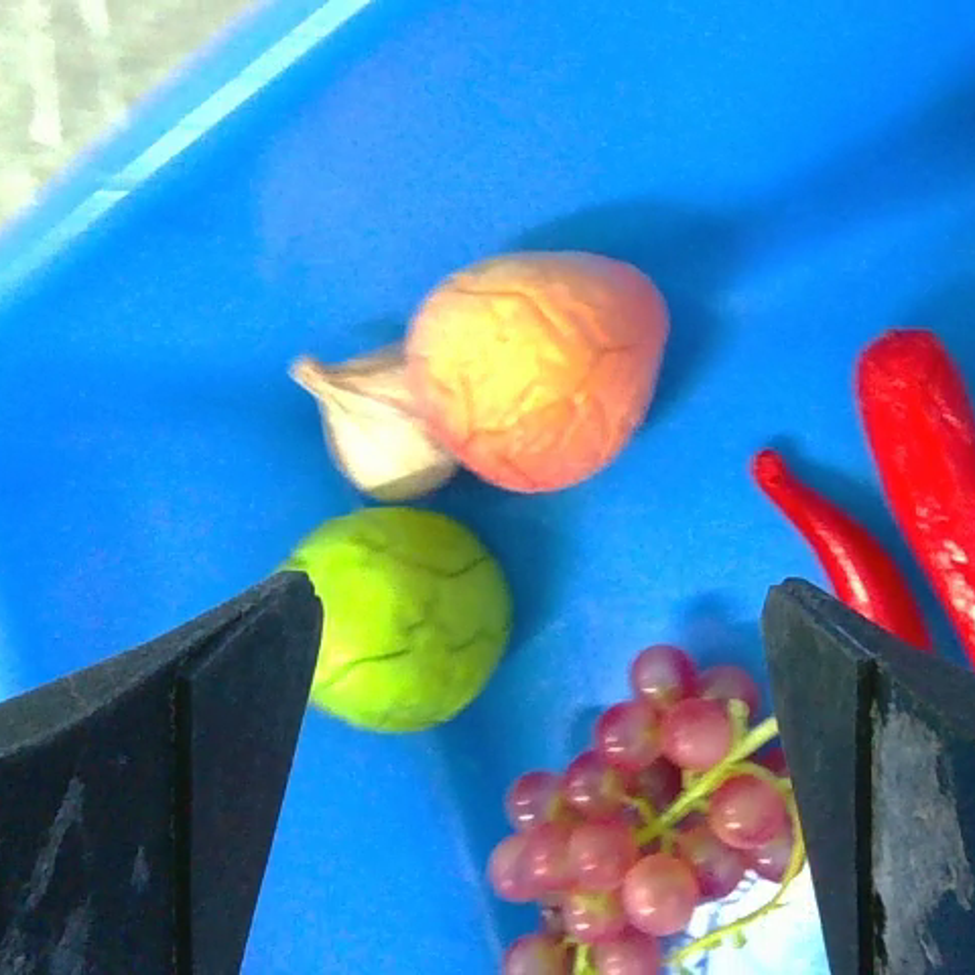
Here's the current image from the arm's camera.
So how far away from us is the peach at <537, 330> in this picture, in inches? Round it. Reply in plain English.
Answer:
The distance from the camera to the peach at <537, 330> is 8 inches.
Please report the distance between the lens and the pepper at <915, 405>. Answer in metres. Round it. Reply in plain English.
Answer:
In this image, the depth of the pepper at <915, 405> is roughly 0.20 metres.
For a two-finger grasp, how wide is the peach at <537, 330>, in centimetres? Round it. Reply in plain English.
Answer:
The peach at <537, 330> measures 6 centimetres across.
